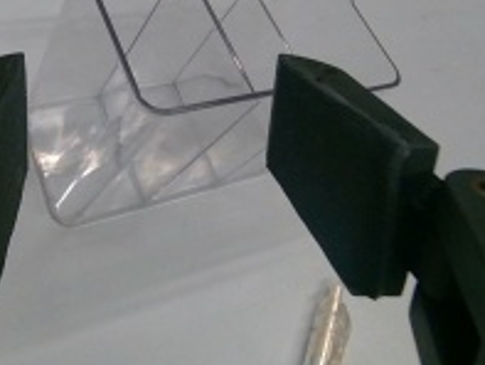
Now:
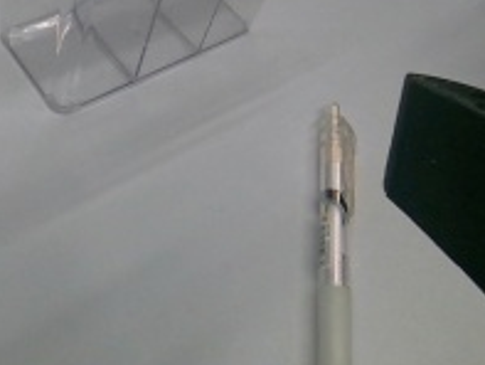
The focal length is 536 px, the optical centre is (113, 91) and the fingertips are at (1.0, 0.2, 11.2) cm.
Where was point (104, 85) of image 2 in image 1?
[114, 201]
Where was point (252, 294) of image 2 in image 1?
out of view
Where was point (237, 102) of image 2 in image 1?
[242, 252]
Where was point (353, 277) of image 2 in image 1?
out of view
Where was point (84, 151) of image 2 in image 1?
[73, 273]
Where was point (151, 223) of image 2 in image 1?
out of view
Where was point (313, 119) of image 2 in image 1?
[313, 292]
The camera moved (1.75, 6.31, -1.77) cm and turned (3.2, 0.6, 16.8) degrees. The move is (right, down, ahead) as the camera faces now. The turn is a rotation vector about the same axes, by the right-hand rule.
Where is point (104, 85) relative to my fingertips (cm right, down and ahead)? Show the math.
In image 1: (114, 201)
Lens distortion: small
With the camera's turn undone = (114, 201) rotated by (-3.2, -0.6, -16.8) degrees = (145, 228)
Disparity in y = 228 − 85 = 143 px
Pixels from centre = 228 − 91 = 137 px
Depth = (focal length × move down − pixels from centre × move ahead) / disparity = (536 × 6.31 − 137 × (-1.77)) / 143 = (3382.16 − (-242.49)) / 143 = 3624.65 / 143 = 25.3 cm
Right of the camera = (x − centre x) × depth / focal length = (104 − 113) × 25.3 / 536 = -0.4 cm
Down from the camera = (y − centre y) × depth / focal length = (85 − 91) × 25.3 / 536 = -0.3 cm
Offset = (right, down, depth) − fingertips = (-0.4, -0.3, 25.3) − (1.0, 0.2, 11.2) = (-1.4, -0.5, 14.1) cm
Would closing now pinch that exact spot? no
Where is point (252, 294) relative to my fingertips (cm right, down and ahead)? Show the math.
In image 1: out of view, so can't triangulate
Depth by eye ≈ 20.2 cm
Right of the camera = (x − centre x) × depth / focal length = (252 − 113) × 20.2 / 536 = 5.2 cm
Down from the camera = (y − centre y) × depth / focal length = (294 − 91) × 20.2 / 536 = 7.7 cm
Offset = (right, down, depth) − fingertips = (5.2, 7.7, 20.2) − (1.0, 0.2, 11.2) = (4.2, 7.5, 9.0) cm
Would closing now pinch that exact spot? no
